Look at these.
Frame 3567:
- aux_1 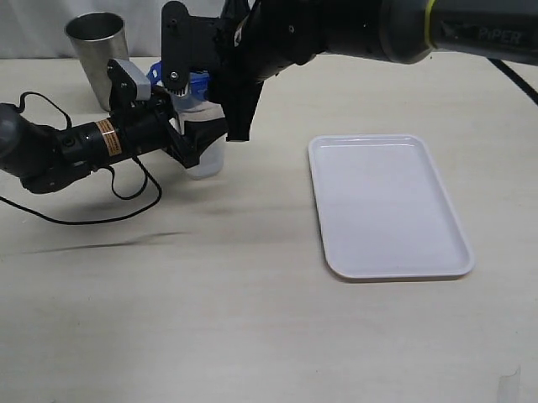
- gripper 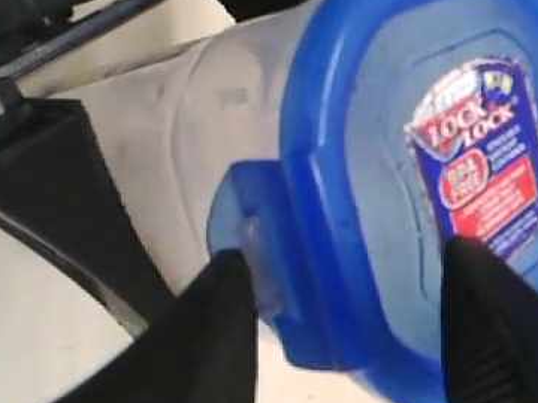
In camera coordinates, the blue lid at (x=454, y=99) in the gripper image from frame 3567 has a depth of 5 in.
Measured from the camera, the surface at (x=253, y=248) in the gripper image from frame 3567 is 5 in away.
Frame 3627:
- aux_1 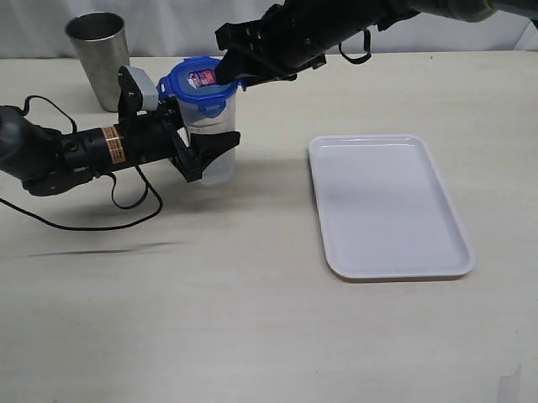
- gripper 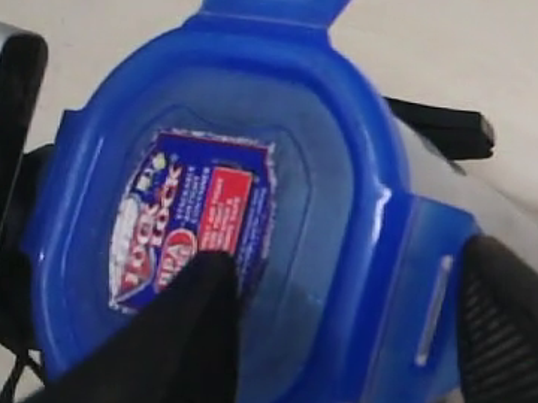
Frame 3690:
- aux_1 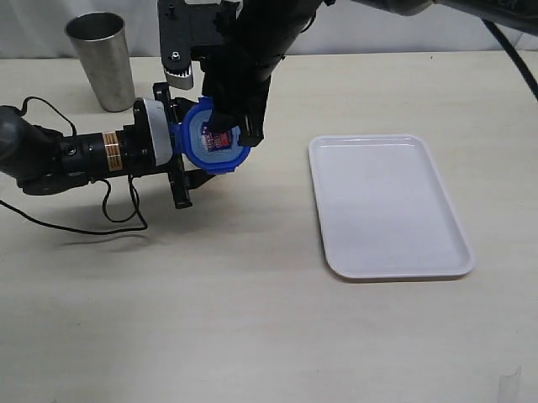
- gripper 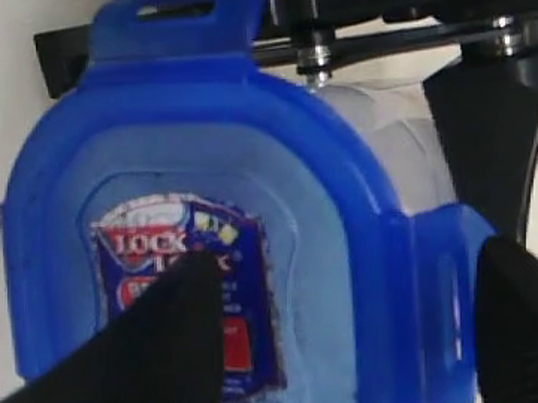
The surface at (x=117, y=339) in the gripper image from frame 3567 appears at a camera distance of 10 in.
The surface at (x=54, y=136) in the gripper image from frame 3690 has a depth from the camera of 5 in.
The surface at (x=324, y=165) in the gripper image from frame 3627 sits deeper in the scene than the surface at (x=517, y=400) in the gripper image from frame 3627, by 1 in.
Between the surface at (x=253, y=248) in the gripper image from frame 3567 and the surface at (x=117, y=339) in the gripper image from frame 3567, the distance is 6 in.
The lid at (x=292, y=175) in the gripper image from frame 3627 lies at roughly 5 in from the camera.
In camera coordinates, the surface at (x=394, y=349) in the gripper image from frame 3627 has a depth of 4 in.
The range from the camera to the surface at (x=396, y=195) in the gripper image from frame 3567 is 5 in.
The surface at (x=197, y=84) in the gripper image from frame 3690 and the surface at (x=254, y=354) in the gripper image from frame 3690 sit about 2 in from each other.
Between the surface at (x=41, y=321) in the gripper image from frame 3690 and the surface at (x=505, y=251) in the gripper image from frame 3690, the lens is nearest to the surface at (x=505, y=251) in the gripper image from frame 3690.
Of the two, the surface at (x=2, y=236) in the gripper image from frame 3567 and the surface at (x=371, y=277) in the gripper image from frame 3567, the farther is the surface at (x=2, y=236) in the gripper image from frame 3567.
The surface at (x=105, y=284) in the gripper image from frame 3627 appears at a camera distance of 5 in.
